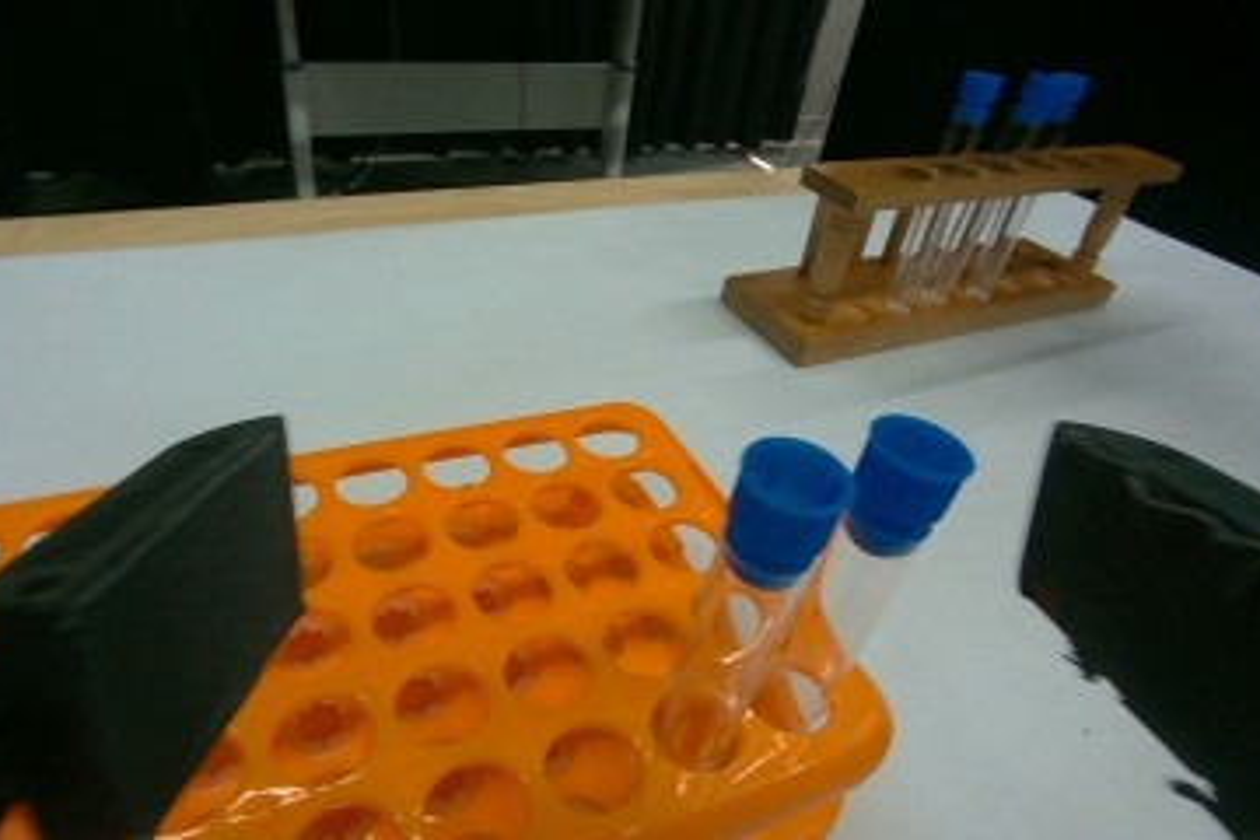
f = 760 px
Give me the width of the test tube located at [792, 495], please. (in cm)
1.4 cm

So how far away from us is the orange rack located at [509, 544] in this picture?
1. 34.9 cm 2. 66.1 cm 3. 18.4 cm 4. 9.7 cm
3. 18.4 cm

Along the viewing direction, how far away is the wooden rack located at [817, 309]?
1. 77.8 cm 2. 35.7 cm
2. 35.7 cm

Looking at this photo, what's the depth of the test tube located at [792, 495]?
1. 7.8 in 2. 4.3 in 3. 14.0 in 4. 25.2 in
2. 4.3 in

